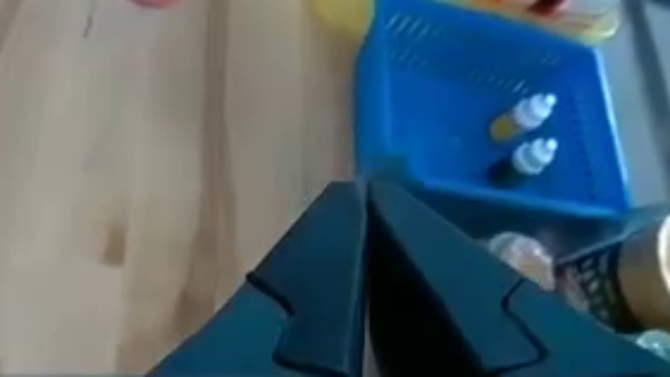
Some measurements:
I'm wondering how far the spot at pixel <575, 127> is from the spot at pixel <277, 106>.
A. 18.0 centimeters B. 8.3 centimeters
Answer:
A
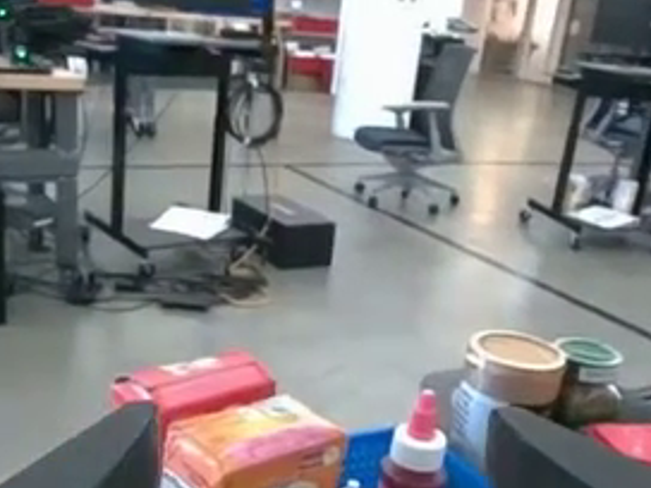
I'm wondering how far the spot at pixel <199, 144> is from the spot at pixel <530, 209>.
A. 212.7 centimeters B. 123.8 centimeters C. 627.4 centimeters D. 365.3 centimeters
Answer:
A
